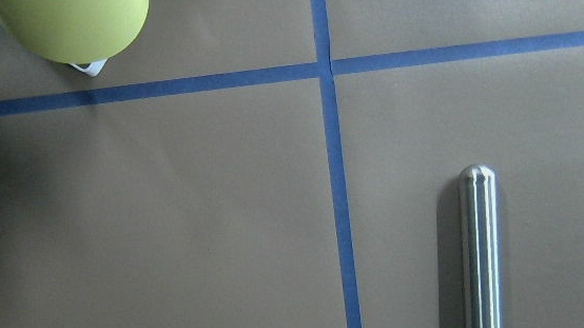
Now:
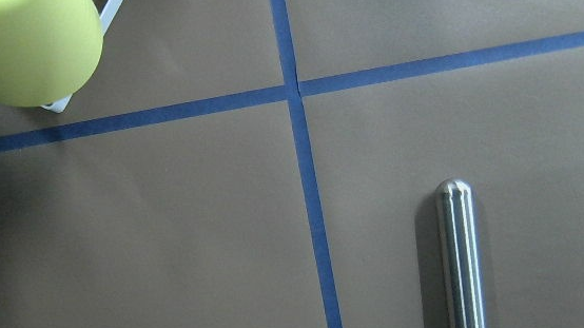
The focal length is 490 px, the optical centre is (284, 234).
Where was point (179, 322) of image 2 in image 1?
[200, 290]
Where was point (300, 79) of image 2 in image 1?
[333, 58]
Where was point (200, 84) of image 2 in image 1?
[234, 57]
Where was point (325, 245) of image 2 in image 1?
[347, 222]
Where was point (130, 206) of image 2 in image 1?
[158, 173]
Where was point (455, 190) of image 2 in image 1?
[480, 175]
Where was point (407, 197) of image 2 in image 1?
[430, 180]
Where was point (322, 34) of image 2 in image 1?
[357, 14]
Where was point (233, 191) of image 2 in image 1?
[260, 164]
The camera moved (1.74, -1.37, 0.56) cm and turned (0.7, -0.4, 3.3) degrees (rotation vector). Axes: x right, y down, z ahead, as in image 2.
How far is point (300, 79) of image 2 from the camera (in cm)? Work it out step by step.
In image 1: (333, 58)
Lens distortion: small
With the camera's turn undone = (333, 58) rotated by (-0.7, 0.4, -3.3) degrees = (326, 62)
Disparity in x = 326 - 300 = 26 px
Pixels from centre = 326 - 284 = 42 px
Depth = (focal length * move right - pixels from centre * move ahead) / disparity = (490 * 1.74 - 42 * 0.56) / 26 = (852.6 - 23.52) / 26 = 829.08 / 26 = 31.9 cm
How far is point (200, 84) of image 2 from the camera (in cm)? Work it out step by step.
In image 1: (234, 57)
Lens distortion: small
With the camera's turn undone = (234, 57) rotated by (-0.7, 0.4, -3.3) degrees = (228, 67)
Disparity in x = 228 - 200 = 28 px
Pixels from centre = 228 - 284 = -56 px
Depth = (focal length * move right - pixels from centre * move ahead) / disparity = (490 * 1.74 - (-56) * 0.56) / 28 = (852.6 - (-31.36)) / 28 = 883.96 / 28 = 31.6 cm
